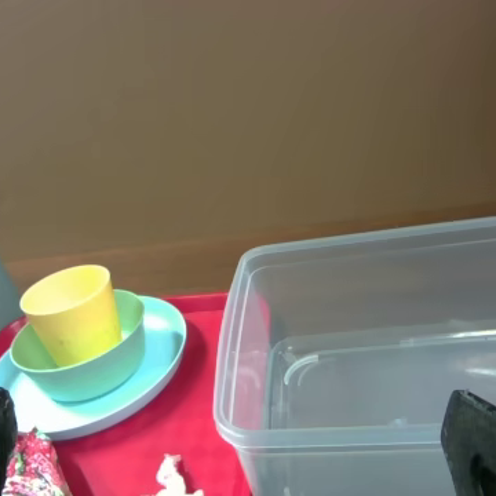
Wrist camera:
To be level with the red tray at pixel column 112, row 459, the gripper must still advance 15.3 cm.
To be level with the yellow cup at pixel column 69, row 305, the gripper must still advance 23.9 cm.
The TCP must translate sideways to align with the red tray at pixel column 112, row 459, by 8.4 cm to the left.
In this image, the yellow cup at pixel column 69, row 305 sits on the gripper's left.
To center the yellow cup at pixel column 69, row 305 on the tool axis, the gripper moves 13.1 cm to the left and 12.3 cm down.
